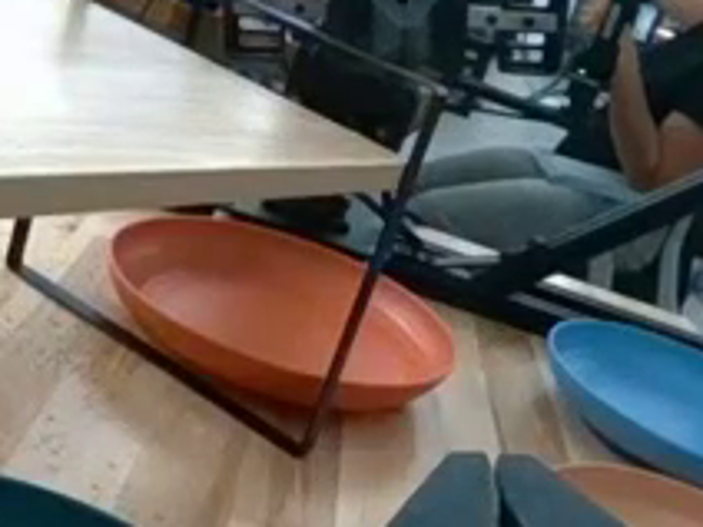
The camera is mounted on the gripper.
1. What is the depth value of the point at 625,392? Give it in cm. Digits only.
69.2
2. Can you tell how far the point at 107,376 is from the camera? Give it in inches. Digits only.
20.0
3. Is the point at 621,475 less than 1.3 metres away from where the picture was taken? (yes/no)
yes
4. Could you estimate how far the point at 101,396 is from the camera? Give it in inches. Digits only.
19.3
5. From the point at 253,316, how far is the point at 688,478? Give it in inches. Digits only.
10.3
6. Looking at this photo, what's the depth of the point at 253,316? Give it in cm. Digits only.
60.5
